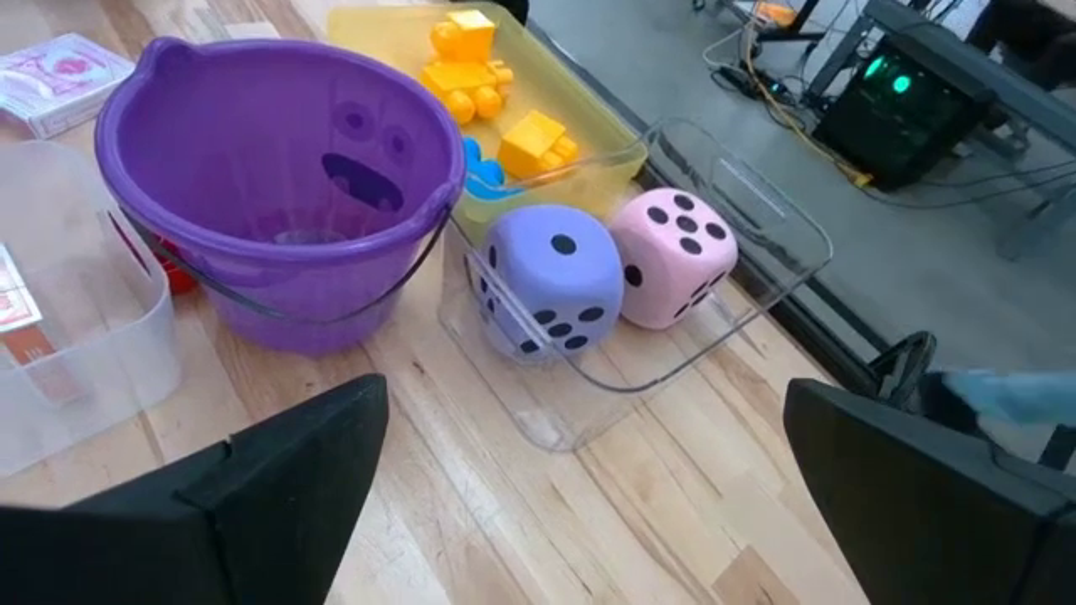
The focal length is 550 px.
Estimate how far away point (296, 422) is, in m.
0.082
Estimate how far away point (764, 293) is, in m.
0.464
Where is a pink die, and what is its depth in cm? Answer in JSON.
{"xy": [673, 252], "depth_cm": 37.9}
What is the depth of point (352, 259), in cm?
24.0
